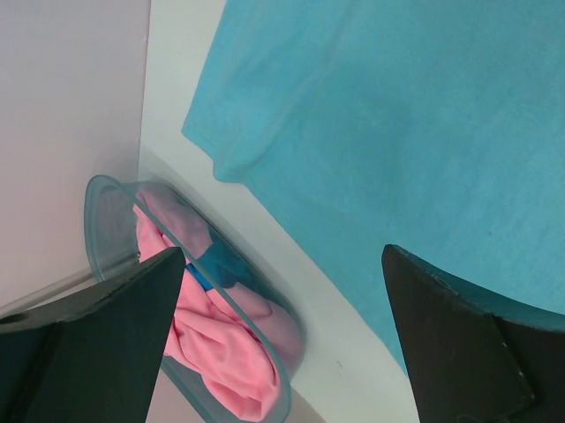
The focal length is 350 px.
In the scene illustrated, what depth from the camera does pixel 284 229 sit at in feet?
1.154

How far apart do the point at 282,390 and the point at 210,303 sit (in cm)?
12.5

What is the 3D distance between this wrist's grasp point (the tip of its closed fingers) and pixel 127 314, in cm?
6.8

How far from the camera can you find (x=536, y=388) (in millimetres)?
62

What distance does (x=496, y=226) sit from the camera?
0.755 feet

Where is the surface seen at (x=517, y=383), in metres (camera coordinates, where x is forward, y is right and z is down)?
(0.064, 0.044, 0.032)

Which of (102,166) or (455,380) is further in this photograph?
(102,166)

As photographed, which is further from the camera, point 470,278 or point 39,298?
point 39,298

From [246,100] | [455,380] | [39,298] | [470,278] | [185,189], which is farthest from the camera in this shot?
[39,298]

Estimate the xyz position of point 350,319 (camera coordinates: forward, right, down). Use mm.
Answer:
(342, 64, 105)

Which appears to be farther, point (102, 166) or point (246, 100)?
point (102, 166)

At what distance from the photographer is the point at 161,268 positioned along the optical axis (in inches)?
4.88

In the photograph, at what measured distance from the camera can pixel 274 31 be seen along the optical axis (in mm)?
279

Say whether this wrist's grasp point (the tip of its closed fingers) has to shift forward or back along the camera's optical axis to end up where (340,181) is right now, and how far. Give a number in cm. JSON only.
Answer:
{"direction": "forward", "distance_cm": 14.2}

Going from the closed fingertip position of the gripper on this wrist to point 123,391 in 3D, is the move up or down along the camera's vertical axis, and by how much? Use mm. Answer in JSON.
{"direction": "down", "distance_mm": 32}

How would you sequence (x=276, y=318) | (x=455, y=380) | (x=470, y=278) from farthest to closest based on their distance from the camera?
(x=276, y=318)
(x=470, y=278)
(x=455, y=380)

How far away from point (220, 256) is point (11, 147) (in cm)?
23.5

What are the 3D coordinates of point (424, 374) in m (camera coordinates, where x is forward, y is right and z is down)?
(0.108, 0.044, 0.051)

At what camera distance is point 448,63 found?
21.4 centimetres

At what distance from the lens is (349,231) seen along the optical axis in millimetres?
304

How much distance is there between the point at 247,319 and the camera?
319 mm

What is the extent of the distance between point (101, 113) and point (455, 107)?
1.212 feet

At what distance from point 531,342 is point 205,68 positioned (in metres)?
0.350

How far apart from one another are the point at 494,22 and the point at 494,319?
193 millimetres

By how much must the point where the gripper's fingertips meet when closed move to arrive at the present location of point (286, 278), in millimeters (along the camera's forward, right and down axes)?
(228, 3, 52)

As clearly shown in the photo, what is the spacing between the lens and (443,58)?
0.214m

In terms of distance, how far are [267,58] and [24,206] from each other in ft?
1.068
